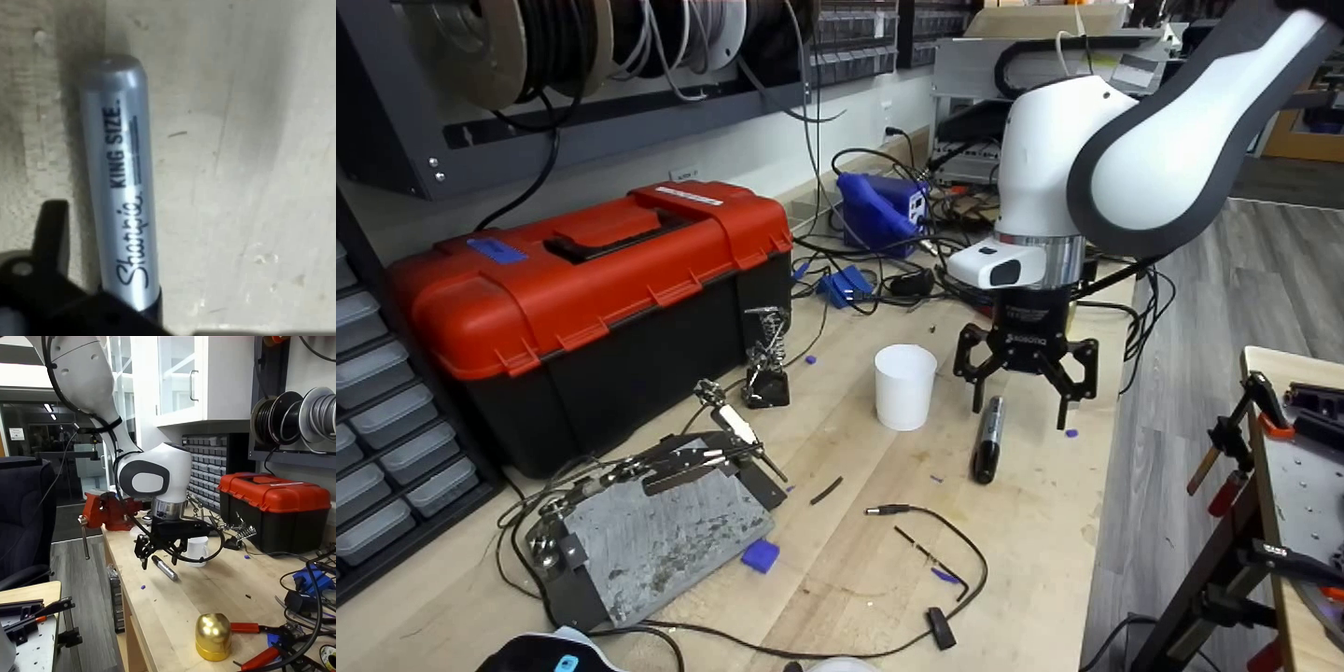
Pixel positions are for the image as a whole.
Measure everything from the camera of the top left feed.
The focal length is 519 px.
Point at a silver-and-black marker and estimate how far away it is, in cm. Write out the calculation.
Pixel: (120, 186)
Edge pixels: (90, 191), (152, 186)
Size in pixels = √((152 - 90)² + (191 - 186)²) = 62 px
Physical size ≈ 2.0 cm
Distance from the camera = focal length × physical size / size in pixels = 519 × 2.0 / 62 = 16.7 cm
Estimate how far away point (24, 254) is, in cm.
11.9
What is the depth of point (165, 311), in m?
0.220
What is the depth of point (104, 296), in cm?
9.8
